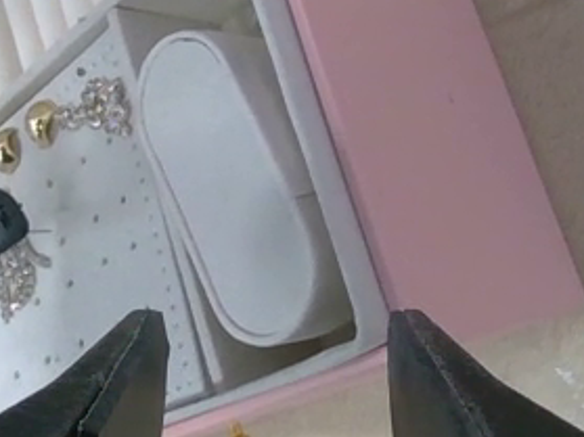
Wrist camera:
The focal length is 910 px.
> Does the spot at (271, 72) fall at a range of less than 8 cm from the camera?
No
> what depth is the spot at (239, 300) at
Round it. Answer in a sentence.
It's roughly 19 cm from the lens.
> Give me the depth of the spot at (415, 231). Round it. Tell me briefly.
18 cm.
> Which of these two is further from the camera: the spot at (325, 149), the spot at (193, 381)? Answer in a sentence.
The spot at (193, 381) is more distant.
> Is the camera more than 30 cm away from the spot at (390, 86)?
No
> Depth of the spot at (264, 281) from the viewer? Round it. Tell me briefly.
Estimated at 18 cm.
